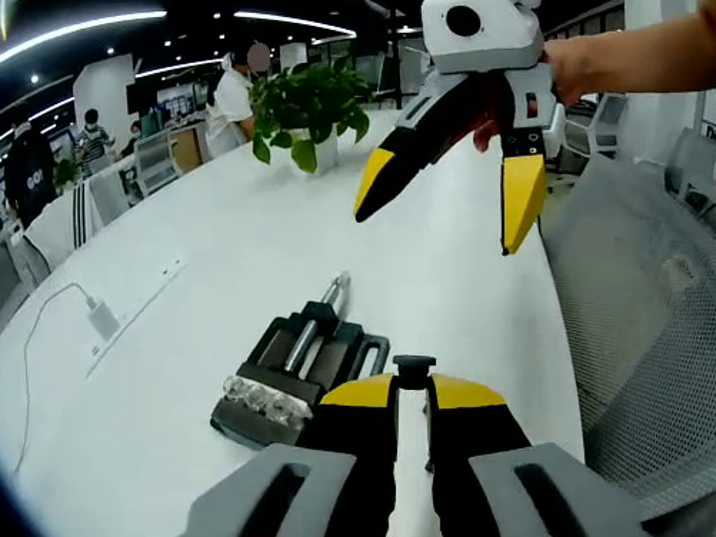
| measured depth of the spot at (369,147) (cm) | 95.4 |
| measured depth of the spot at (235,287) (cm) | 41.3 |
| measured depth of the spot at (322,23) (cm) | 462.5 |
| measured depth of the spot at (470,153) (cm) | 81.6 |
